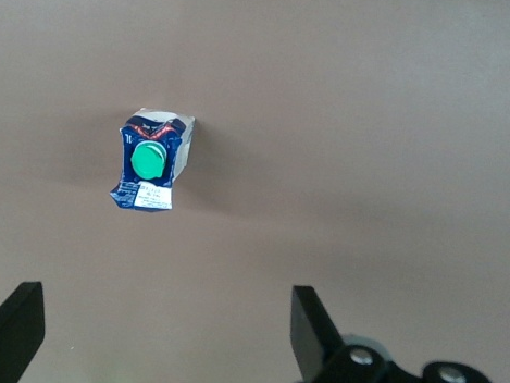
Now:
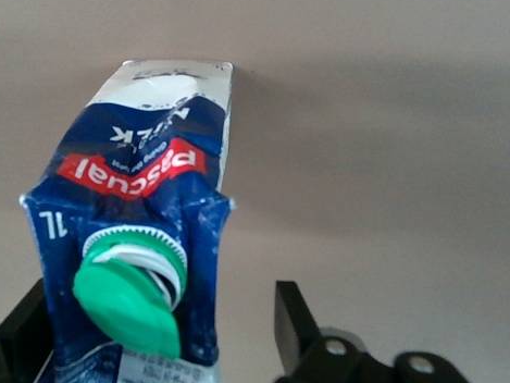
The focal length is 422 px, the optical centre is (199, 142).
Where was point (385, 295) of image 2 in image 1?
[266, 259]
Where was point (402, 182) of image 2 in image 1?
[275, 188]
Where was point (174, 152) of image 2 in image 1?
[167, 128]
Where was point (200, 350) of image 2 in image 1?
[166, 183]
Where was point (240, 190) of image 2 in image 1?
[191, 184]
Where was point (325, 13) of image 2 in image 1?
[239, 97]
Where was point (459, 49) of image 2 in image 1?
[301, 122]
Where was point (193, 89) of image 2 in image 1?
[175, 116]
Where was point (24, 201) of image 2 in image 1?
[122, 130]
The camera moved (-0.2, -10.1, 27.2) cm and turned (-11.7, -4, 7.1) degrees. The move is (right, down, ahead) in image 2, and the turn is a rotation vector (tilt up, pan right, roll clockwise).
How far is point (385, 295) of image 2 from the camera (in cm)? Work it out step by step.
In image 1: (266, 259)
Lens distortion: small
With the camera's turn undone = (266, 259) rotated by (11.7, 4, -7.1) degrees = (302, 160)
Shift in y = 160 - 295 = -135 px
Pixels from centre = 160 - 142 = 18 px
Depth = (focal length · move down - pixels from centre · move ahead) / shift = (422 · (-10.1) - 18 · 27.2) / (-135) = (-4262.2 - 489.6) / (-135) = -4751.8 / (-135) = 35.2 cm
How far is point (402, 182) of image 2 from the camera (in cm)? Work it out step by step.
In image 1: (275, 188)
Lens distortion: small
With the camera's turn undone = (275, 188) rotated by (11.7, 4, -7.1) degrees = (306, 90)
Shift in x = 306 - 402 = -96 px
Pixels from centre = 306 - 199 = 107 px
Depth = (focal length · move right - pixels from centre · move ahead) / shift = (422 · (-0.2) - 107 · 27.2) / (-96) = (-84.4 - 2910.4) / (-96) = -2994.8 / (-96) = 31.2 cm
